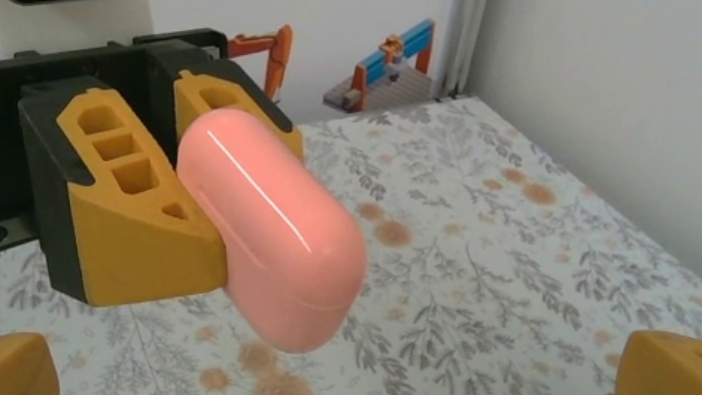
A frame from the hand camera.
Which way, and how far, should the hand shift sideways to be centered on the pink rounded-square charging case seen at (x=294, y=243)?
Left by 0.9 cm.
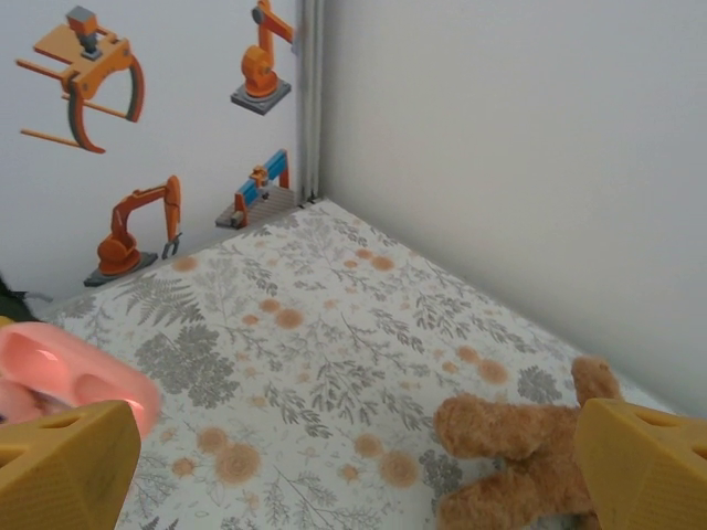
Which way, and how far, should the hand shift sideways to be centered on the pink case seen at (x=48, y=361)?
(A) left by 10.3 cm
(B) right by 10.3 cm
A
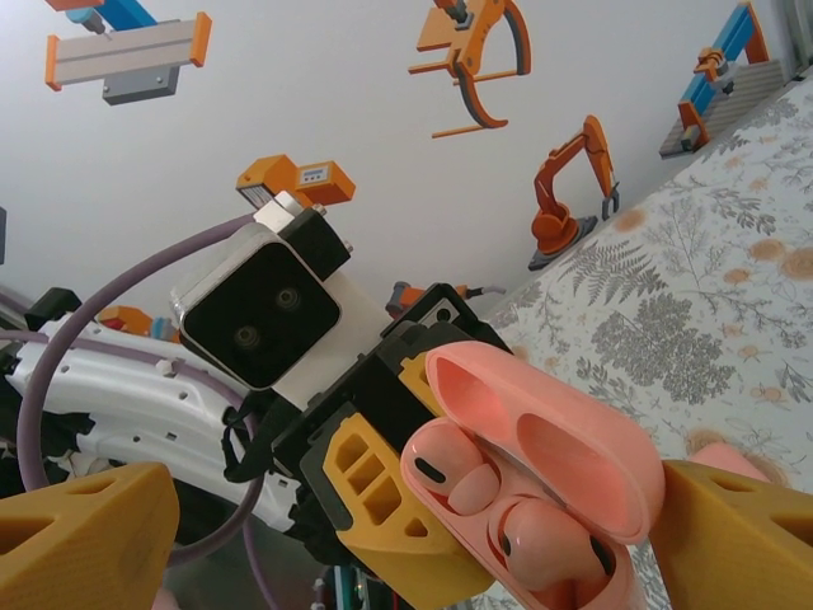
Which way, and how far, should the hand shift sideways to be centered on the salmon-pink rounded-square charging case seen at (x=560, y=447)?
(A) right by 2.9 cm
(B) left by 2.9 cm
A
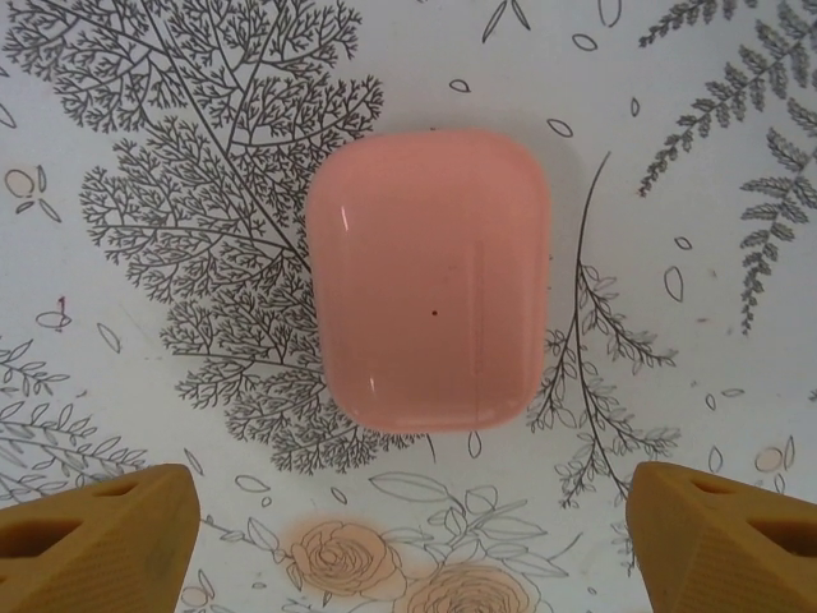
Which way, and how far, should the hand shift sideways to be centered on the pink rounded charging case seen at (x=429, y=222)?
Right by 0.3 cm.
